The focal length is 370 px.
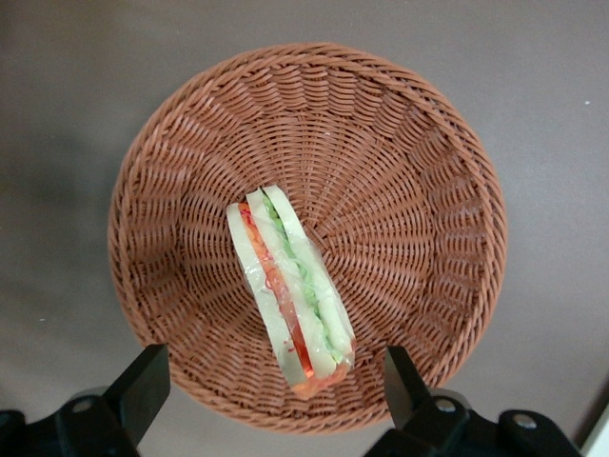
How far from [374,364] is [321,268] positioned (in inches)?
4.74

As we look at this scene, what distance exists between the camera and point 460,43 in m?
0.294

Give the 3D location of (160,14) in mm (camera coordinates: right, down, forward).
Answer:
(-120, -179, 300)

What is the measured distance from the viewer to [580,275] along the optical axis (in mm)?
320

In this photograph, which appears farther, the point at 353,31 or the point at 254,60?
the point at 353,31

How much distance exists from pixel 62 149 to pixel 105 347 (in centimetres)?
18.7

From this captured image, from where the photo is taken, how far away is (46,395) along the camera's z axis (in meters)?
0.361

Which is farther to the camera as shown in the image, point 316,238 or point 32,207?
point 32,207

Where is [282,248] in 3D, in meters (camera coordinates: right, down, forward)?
(-0.017, 0.011, 0.256)

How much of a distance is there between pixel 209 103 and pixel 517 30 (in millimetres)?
247

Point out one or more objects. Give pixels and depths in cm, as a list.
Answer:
- sandwich [291,286]: 23.9 cm
- basket [409,190]: 29.7 cm

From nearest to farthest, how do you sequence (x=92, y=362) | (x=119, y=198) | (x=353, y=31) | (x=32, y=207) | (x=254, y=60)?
(x=254, y=60), (x=119, y=198), (x=353, y=31), (x=32, y=207), (x=92, y=362)

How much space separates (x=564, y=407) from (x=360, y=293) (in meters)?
0.224

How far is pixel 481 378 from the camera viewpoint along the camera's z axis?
0.339m

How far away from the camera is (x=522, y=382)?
338 mm

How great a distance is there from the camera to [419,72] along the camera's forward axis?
29.9 cm

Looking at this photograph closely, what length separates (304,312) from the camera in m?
0.226

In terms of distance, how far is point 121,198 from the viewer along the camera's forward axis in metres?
0.273
